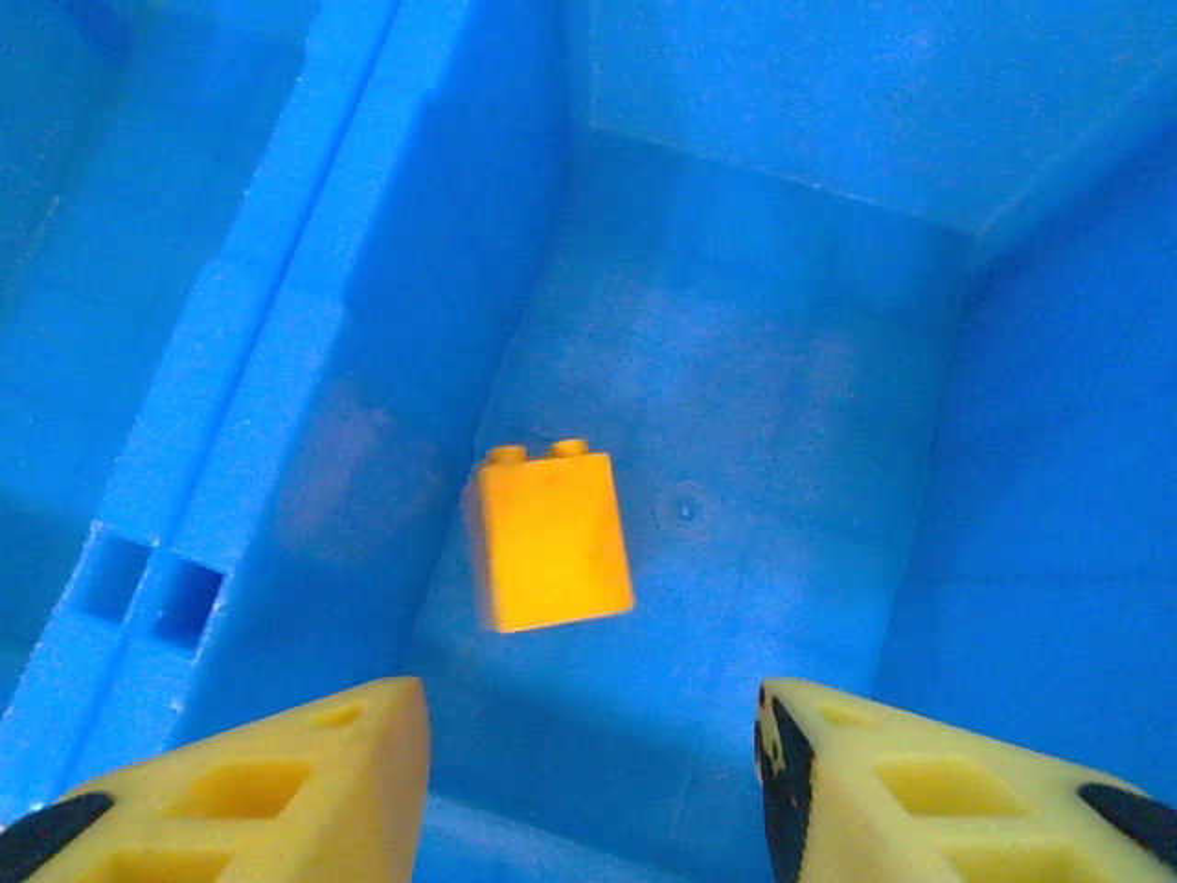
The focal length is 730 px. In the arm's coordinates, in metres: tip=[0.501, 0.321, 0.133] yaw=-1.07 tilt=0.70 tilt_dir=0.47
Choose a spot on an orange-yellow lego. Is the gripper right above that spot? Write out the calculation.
Orange-yellow lego: at (548, 538)
Spot straight below the gripper: (579, 666)
Offset right in the picture ~ -0.008 m
Offset up in the picture ~ 0.032 m
Picture right, in the arm's axes = (cos(yaw), sin(yaw)) = (cos(-1.07), sin(-1.07)) = (0.480, -0.877)
Picture up, in the arm's axes = (-sin(yaw), cos(yaw)) = (0.877, 0.480)
Move = offset right * picture right + offset up * picture up = -0.008 * (0.480, -0.877) + 0.032 * (0.877, 0.480) = (0.024, 0.022) m
New position = tip + move = (0.501, 0.321) + (0.024, 0.022) = (0.525, 0.343) m
Distance to move = sqrt(0.024**2 + 0.022**2) = 0.033 m
Lined up (within 0.02 m)? 0.033 >= 0.02, so no
